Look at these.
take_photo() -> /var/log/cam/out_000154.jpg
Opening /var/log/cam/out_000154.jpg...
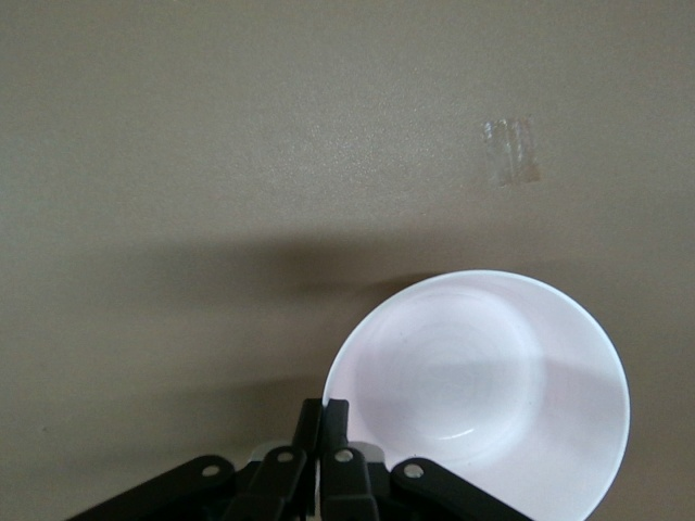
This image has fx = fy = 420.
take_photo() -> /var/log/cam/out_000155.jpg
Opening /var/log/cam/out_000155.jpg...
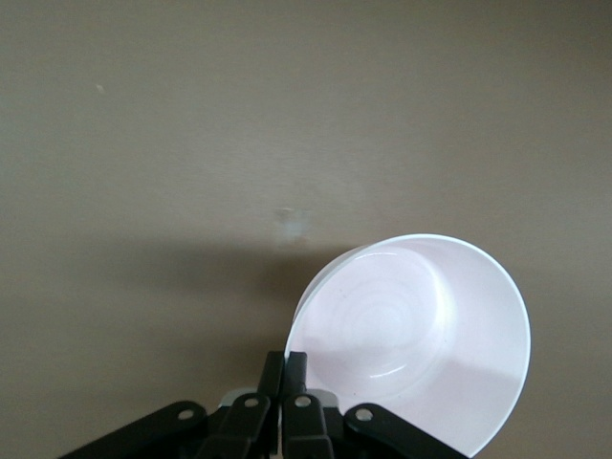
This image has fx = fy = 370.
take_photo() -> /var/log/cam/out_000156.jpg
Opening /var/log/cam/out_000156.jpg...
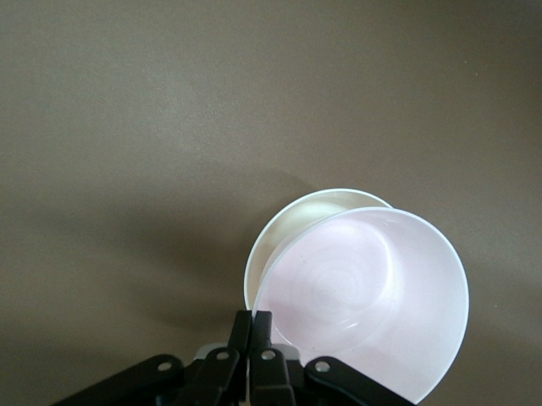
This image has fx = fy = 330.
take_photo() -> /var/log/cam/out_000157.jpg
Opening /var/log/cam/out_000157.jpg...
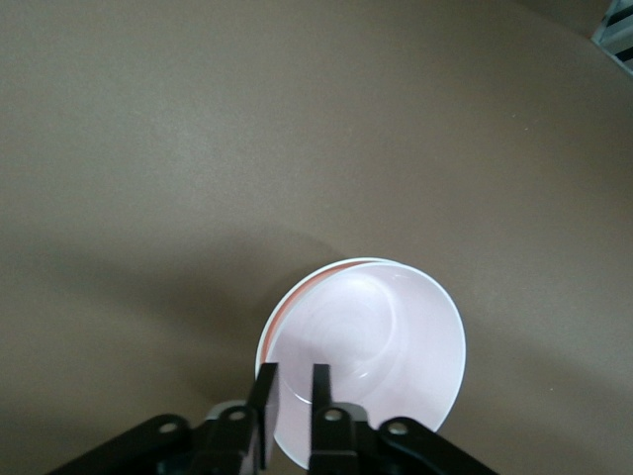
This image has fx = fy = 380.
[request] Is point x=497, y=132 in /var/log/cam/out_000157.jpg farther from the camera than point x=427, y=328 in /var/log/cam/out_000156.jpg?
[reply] Yes
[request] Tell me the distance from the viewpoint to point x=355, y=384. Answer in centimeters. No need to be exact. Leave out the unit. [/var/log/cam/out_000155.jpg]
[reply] 20
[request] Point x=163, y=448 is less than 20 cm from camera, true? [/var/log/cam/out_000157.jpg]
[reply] Yes
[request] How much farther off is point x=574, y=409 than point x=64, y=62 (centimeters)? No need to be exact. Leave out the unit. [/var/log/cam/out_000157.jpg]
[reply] 10
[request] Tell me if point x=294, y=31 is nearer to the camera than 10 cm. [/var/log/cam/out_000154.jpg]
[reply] No
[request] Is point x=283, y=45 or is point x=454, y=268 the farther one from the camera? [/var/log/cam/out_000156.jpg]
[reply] point x=283, y=45
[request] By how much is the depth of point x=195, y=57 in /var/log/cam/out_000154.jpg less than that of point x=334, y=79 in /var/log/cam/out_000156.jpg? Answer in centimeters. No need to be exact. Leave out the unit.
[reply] 6
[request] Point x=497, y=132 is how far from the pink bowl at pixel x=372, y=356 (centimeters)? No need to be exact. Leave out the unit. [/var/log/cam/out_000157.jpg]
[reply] 18
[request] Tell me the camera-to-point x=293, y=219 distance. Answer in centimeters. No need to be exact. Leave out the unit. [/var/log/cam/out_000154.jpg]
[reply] 19
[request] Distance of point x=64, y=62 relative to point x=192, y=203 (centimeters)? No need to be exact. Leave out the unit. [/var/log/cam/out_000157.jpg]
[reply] 10
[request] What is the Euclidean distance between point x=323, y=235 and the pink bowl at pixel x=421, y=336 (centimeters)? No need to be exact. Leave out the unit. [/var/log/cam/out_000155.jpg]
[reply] 10
